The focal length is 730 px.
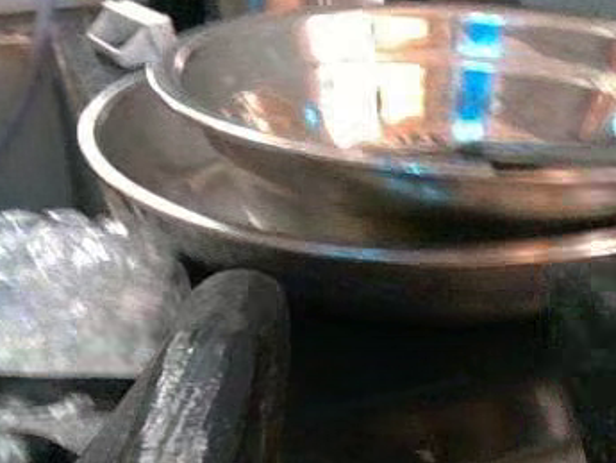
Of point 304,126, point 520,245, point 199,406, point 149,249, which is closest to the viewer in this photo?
point 199,406

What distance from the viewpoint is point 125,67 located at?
0.387 metres

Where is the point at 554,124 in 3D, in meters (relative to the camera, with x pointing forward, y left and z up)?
(0.196, -0.067, 0.029)

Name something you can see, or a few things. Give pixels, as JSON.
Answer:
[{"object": "plate", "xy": [272, 229]}]

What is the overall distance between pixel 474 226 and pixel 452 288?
1.2cm

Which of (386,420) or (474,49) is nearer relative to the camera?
(386,420)

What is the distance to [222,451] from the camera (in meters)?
0.059

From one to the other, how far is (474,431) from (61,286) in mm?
82

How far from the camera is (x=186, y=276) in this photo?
0.501 feet

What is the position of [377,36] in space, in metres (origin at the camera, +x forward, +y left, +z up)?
(0.223, -0.021, 0.060)

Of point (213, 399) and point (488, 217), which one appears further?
point (488, 217)

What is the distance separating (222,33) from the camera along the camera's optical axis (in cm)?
20.5

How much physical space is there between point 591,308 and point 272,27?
6.20 inches

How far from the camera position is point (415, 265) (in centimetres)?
12.6

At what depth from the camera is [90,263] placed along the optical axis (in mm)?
142

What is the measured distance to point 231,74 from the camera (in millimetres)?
203

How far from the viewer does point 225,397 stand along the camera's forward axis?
0.065 m

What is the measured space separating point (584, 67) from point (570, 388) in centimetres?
13.2
